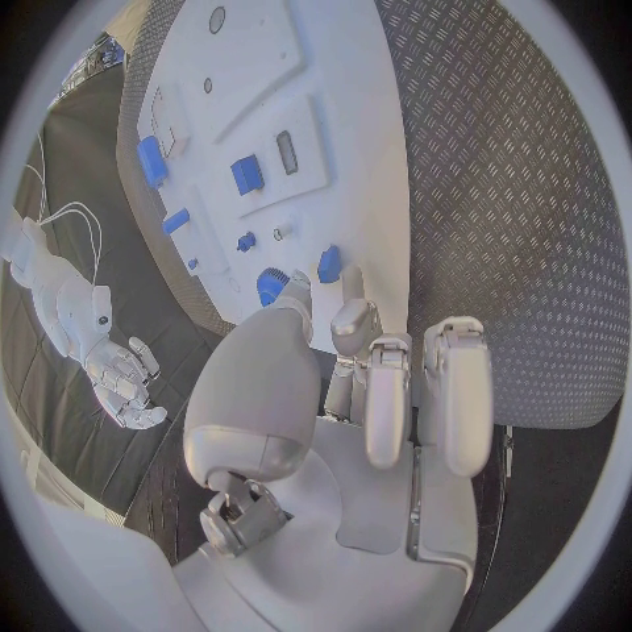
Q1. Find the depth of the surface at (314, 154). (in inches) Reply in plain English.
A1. Measured from the camera, the surface at (314, 154) is 3.8 inches away.

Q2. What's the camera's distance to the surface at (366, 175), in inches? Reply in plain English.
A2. The surface at (366, 175) appears at a camera distance of 3.8 inches.

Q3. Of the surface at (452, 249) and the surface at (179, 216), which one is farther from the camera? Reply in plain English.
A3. Ranking the surface at (179, 216) and the surface at (452, 249) by depth, the farther comes out as the surface at (179, 216).

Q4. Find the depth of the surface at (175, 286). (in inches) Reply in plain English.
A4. As far as I can tell, the surface at (175, 286) is 18.0 inches from the camera.

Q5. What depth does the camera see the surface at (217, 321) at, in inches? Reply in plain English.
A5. The surface at (217, 321) has a depth from the camera of 16.1 inches.

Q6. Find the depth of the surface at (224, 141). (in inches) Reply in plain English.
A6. The estimated depth of the surface at (224, 141) from the camera is 4.7 inches.

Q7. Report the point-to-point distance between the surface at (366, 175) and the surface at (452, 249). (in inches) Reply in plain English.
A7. The distance separating the surface at (366, 175) and the surface at (452, 249) is roughly 2.8 inches.

